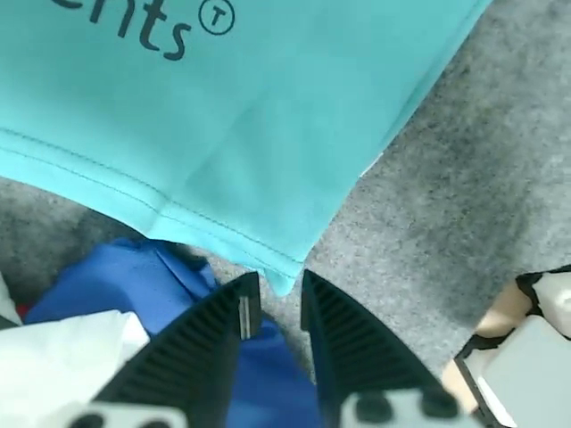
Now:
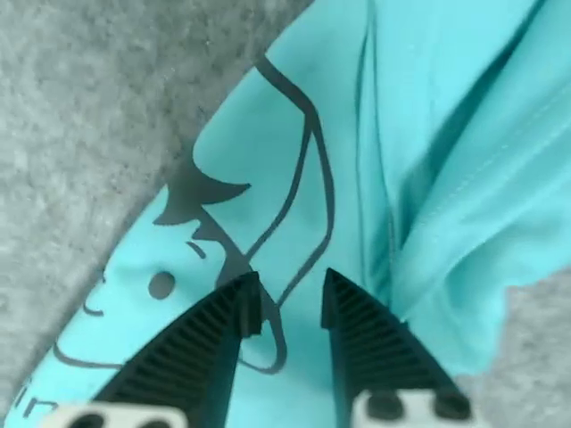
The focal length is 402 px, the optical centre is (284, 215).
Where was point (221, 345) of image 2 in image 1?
on the gripper
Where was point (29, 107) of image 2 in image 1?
out of view
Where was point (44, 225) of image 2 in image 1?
out of view
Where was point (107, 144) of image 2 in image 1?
out of view
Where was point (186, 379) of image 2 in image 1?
on the gripper
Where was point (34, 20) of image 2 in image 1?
out of view
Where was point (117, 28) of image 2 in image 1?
out of view
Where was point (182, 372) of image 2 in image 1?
on the gripper
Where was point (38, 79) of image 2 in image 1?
out of view
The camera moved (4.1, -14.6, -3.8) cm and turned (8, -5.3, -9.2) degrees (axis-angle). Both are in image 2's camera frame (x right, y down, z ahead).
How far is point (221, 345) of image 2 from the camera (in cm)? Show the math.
Same point in image 1: it moves with the camera, so can't triangulate
Estimated depth ~ 9.9 cm
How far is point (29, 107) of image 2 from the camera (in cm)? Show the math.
Same point in image 1: out of view, so can't triangulate
Estimated depth ~ 13.8 cm
